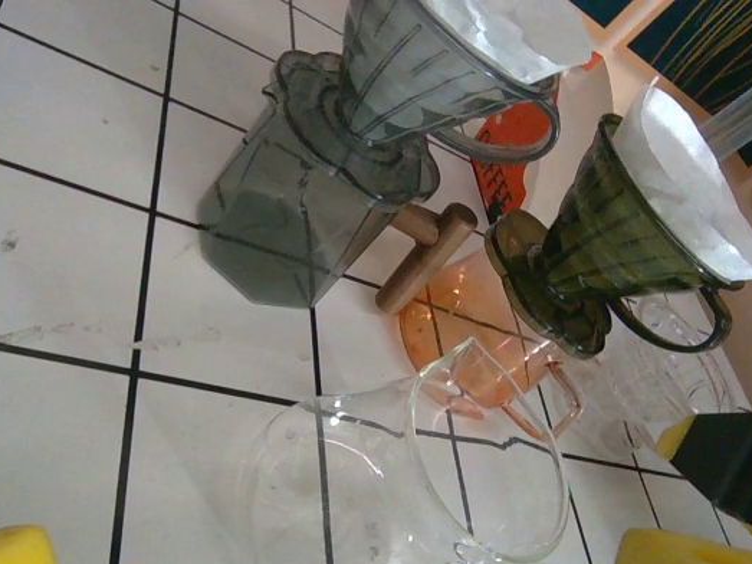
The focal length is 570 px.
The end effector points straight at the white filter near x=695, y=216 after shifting 14.7 cm to the right and 1.9 cm up.
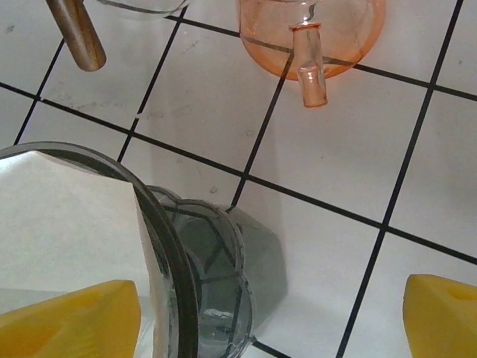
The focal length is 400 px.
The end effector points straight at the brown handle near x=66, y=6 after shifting 12.6 cm to the left and 4.5 cm up.
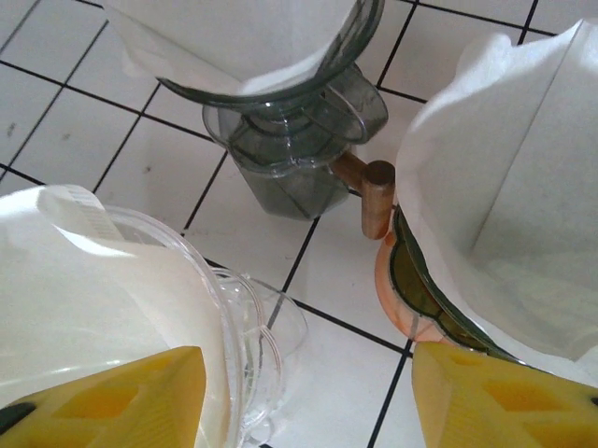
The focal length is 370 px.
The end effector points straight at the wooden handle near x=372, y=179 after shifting 3.8 cm to the right and 0.5 cm up.
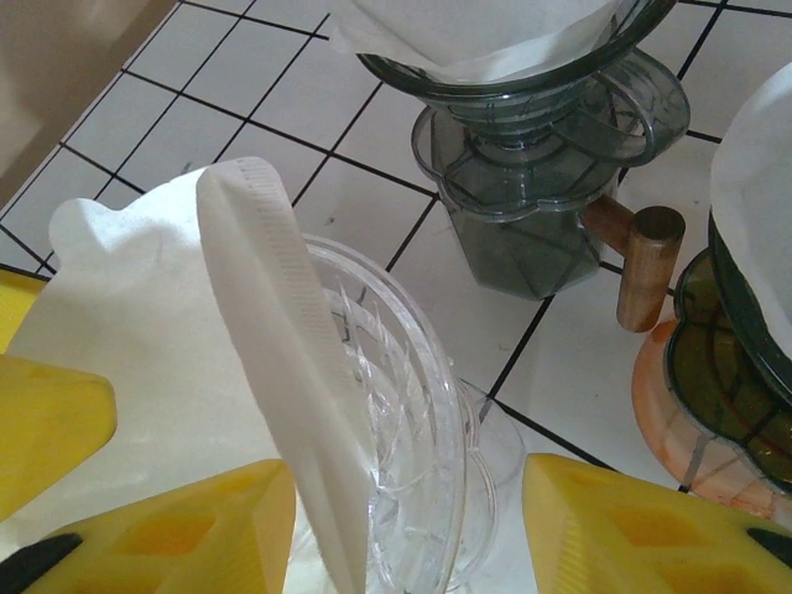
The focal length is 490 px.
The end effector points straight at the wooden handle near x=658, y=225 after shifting 9.7 cm to the right and 1.6 cm up.
